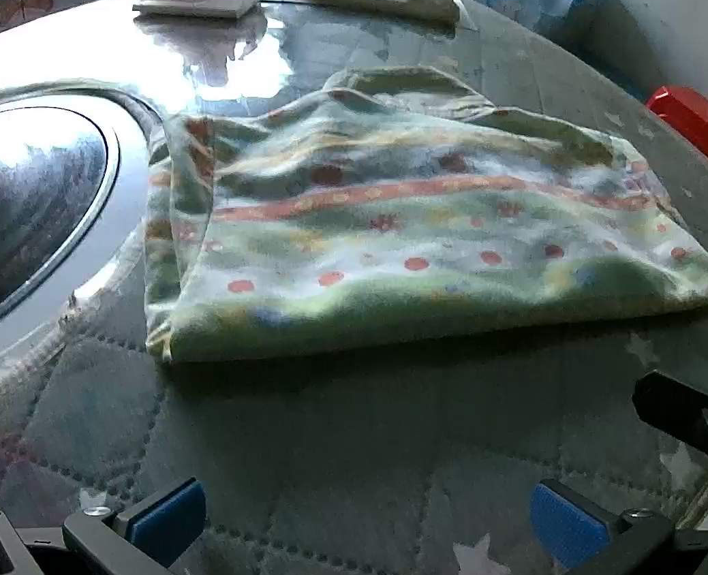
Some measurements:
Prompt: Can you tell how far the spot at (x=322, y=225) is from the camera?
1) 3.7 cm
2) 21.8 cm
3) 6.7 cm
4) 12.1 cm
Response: 2) 21.8 cm

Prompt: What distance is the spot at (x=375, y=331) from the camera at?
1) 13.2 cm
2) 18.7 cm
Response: 2) 18.7 cm

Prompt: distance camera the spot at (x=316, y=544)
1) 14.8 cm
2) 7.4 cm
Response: 1) 14.8 cm

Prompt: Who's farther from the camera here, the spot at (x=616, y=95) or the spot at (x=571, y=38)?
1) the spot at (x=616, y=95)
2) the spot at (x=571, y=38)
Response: 2) the spot at (x=571, y=38)

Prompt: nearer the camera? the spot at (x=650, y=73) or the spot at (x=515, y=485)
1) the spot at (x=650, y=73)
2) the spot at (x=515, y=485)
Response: 2) the spot at (x=515, y=485)

